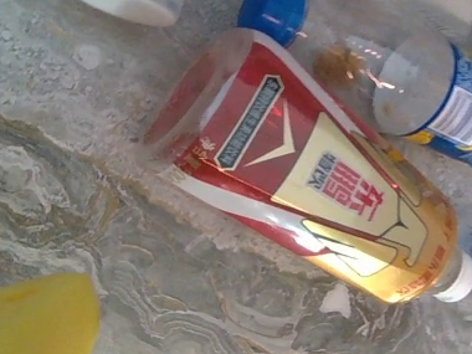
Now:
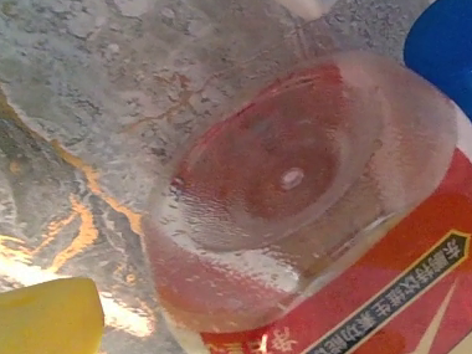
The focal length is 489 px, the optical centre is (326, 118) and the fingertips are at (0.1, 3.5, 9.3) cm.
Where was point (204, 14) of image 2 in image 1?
[129, 55]
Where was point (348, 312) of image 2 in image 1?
[233, 124]
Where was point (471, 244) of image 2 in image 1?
[282, 80]
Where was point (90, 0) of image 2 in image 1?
[67, 68]
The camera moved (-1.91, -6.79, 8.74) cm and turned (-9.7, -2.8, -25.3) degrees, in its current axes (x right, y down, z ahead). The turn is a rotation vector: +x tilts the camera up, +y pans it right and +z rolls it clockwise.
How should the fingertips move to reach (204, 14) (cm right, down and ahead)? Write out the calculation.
Match in image 1: (129, 55)
Lens distortion: small
Without the rotation = (129, 55) rotated by (9.7, 2.8, 25.3) degrees = (212, -105)
Disparity in y = -105 - 14 = -119 px
Pixels from centre = -105 - 118 = -223 px
Depth = (focal length * move down - pixels from centre * move ahead) / disparity = (489 * (-6.79) - (-223) * 8.74) / (-119) = (-3320.31 - (-1949.02)) / (-119) = -1371.29 / (-119) = 11.5 cm
Right of the camera = (x - centre x) * depth / focal length = (204 - 326) * 11.5 / 489 = -2.9 cm
Down from the camera = (y - centre y) * depth / focal length = (14 - 118) * 11.5 / 489 = -2.4 cm
Offset = (right, down, depth) - fingertips = (-2.9, -2.4, 11.5) - (0.1, 3.5, 9.3) = (-3.0, -5.9, 2.2) cm
Between the fingers? no
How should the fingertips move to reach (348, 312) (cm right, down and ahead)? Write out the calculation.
Match in image 1: (233, 124)
Lens distortion: small
Without the rotation = (233, 124) rotated by (9.7, 2.8, 25.3) degrees = (280, 8)
Disparity in y = 8 - 312 = -304 px
Pixels from centre = 8 - 118 = -110 px
Depth = (focal length * move down - pixels from centre * move ahead) / disparity = (489 * (-6.79) - (-110) * 8.74) / (-304) = (-3320.31 - (-961.4)) / (-304) = -2358.91 / (-304) = 7.8 cm
Right of the camera = (x - centre x) * depth / focal length = (348 - 326) * 7.8 / 489 = 0.4 cm
Down from the camera = (y - centre y) * depth / focal length = (312 - 118) * 7.8 / 489 = 3.1 cm
Offset = (right, down, depth) - fingertips = (0.4, 3.1, 7.8) - (0.1, 3.5, 9.3) = (0.3, -0.4, -1.5) cm
Between the fingers? maybe
